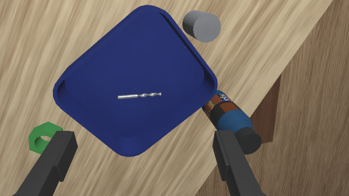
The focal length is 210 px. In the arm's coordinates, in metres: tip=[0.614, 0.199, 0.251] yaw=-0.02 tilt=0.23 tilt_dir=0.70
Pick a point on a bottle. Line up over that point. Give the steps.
Bottle: at (232, 120)
Going straight down, the gripper lands at: (132, 60)
Error right in the picture ≈ 0.118 m
Error up in the picture ≈ -0.063 m
Picture right, in the arm's axes = (cos(yaw), sin(yaw)) = (cos(-0.02), sin(-0.02)) = (1.000, -0.020)
Picture up, in the arm's axes = (-sin(yaw), cos(yaw)) = (0.020, 1.000)
Move = error right * picture right + error up * picture up = 0.118 * (1.000, -0.020) + (-0.063) * (0.020, 1.000) = (0.117, -0.065) m
Goal = tip + move = (0.614, 0.199) + (0.117, -0.065) = (0.731, 0.134) m
Length of the move = sqrt(0.117^2 + (-0.065)^2) = 0.134 m
Already lined up (within 0.02 m)? 0.134 >= 0.02, so no
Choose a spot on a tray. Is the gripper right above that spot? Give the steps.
Tray: at (138, 72)
Going straight down, the gripper lands at: (132, 60)
Error right in the picture ≈ 0.008 m
Error up in the picture ≈ -0.018 m
Picture right, in the arm's axes = (cos(yaw), sin(yaw)) = (cos(-0.02), sin(-0.02)) = (1.000, -0.020)
Picture up, in the arm's axes = (-sin(yaw), cos(yaw)) = (0.020, 1.000)
Move = error right * picture right + error up * picture up = 0.008 * (1.000, -0.020) + (-0.018) * (0.020, 1.000) = (0.008, -0.018) m
Goal = tip + move = (0.614, 0.199) + (0.008, -0.018) = (0.622, 0.181) m
Length of the move = sqrt(0.008^2 + (-0.018)^2) = 0.01970 m
Lined up (within 0.02 m)? 0.01970 < 0.02, so yes
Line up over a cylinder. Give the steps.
Cylinder: at (202, 25)
Going straight down, the gripper lands at: (132, 60)
Error right in the picture ≈ 0.082 m
Error up in the picture ≈ 0.052 m
Picture right, in the arm's axes = (cos(yaw), sin(yaw)) = (cos(-0.02), sin(-0.02)) = (1.000, -0.020)
Picture up, in the arm's axes = (-sin(yaw), cos(yaw)) = (0.020, 1.000)
Move = error right * picture right + error up * picture up = 0.082 * (1.000, -0.020) + 0.052 * (0.020, 1.000) = (0.083, 0.050) m
Goal = tip + move = (0.614, 0.199) + (0.083, 0.050) = (0.697, 0.249) m
Length of the move = sqrt(0.083^2 + 0.050^2) = 0.097 m
Already lined up (within 0.02 m)? 0.097 >= 0.02, so no
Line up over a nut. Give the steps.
Nut: at (42, 131)
Going straight down, the gripper lands at: (132, 60)
Error right in the picture ≈ -0.126 m
Error up in the picture ≈ -0.087 m
Picture right, in the arm's axes = (cos(yaw), sin(yaw)) = (cos(-0.02), sin(-0.02)) = (1.000, -0.020)
Picture up, in the arm's axes = (-sin(yaw), cos(yaw)) = (0.020, 1.000)
Move = error right * picture right + error up * picture up = -0.126 * (1.000, -0.020) + (-0.087) * (0.020, 1.000) = (-0.128, -0.084) m
Goal = tip + move = (0.614, 0.199) + (-0.128, -0.084) = (0.486, 0.115) m
Length of the move = sqrt((-0.128)^2 + (-0.084)^2) = 0.153 m
Already lined up (within 0.02 m)? 0.153 >= 0.02, so no
